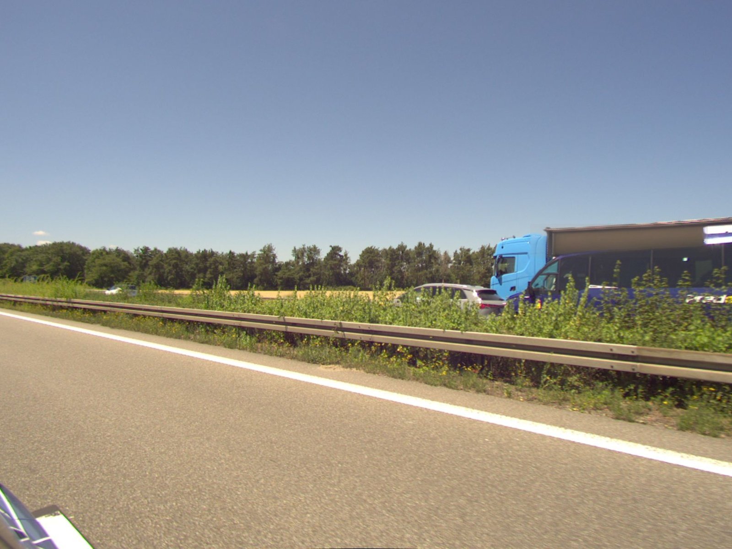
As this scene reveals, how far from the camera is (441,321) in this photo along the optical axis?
7.55 meters

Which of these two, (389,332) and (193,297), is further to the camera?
(193,297)

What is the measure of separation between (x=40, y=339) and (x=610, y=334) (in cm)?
1277

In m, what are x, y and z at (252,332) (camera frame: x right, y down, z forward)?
(-2.79, 1.40, 11.25)

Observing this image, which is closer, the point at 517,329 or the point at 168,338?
the point at 517,329

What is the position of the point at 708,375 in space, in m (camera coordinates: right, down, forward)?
(3.48, 0.99, 4.63)

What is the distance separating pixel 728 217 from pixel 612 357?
13127 millimetres

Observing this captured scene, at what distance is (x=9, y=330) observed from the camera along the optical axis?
546 inches

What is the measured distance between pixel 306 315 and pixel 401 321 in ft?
7.37

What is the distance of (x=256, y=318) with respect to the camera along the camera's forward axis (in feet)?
32.5

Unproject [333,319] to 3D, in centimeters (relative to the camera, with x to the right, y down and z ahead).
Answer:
(-62, 83, 860)

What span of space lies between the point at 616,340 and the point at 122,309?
48.0 ft

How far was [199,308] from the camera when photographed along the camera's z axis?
11.8 metres

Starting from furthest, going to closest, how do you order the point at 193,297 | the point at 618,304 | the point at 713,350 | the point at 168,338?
the point at 193,297, the point at 168,338, the point at 618,304, the point at 713,350

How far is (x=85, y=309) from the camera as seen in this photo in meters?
17.7

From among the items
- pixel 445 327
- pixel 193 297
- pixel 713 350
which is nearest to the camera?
pixel 713 350

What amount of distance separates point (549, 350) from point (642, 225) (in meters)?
13.2

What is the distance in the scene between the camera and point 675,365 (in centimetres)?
489

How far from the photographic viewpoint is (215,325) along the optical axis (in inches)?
473

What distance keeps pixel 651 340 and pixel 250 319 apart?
7574mm

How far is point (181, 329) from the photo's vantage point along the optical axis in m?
12.0

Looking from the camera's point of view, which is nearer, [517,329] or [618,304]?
[618,304]

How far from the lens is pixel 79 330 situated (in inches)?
538
